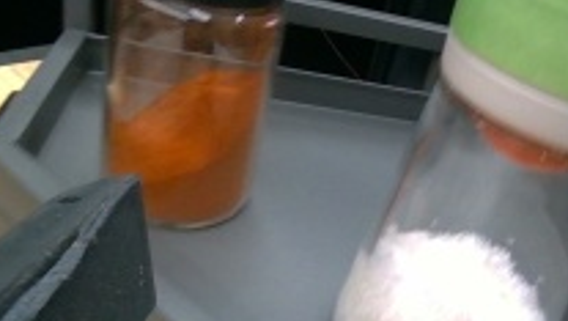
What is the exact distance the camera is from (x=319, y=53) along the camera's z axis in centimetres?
178.9

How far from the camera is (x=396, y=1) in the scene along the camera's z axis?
5.406ft

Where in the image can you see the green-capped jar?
[539, 179]

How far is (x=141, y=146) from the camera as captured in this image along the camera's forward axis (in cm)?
23.1

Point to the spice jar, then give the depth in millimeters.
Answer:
(190, 61), 213 millimeters

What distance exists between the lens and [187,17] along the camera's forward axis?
0.205 meters
